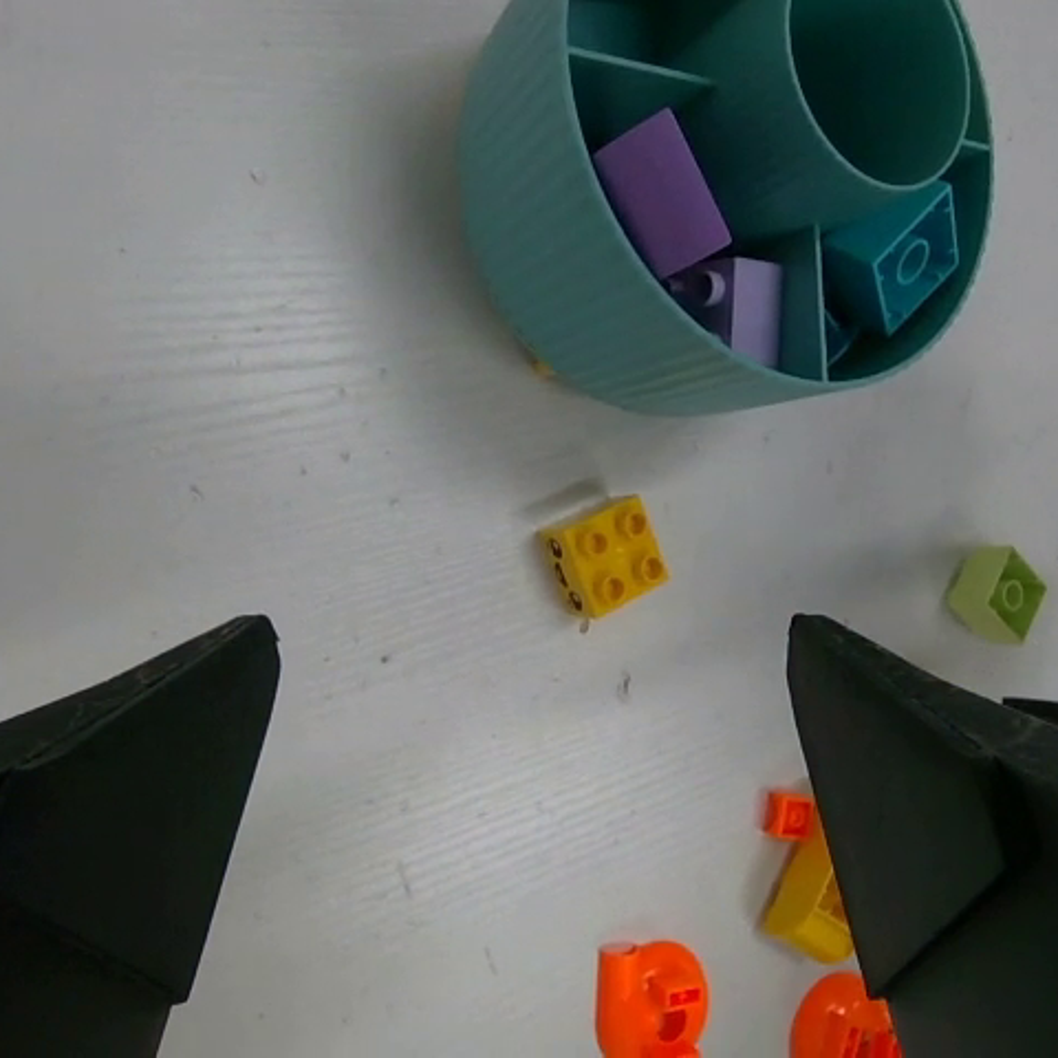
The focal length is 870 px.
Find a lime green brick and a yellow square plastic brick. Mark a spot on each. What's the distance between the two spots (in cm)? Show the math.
Lime green brick: pixel (997, 594), depth ≈ 37.1 cm
Yellow square plastic brick: pixel (605, 552), depth ≈ 27.7 cm
Offset in the image plane ≈ 17.6 cm
Depth offset = 37.1 - 27.7 = 9.4 cm
Distance = √(offset in the image plane² + depth offset²) = √(17.6² + 9.4²) = 20.0 cm
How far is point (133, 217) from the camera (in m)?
0.235
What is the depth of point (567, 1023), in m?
0.293
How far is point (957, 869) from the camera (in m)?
0.087
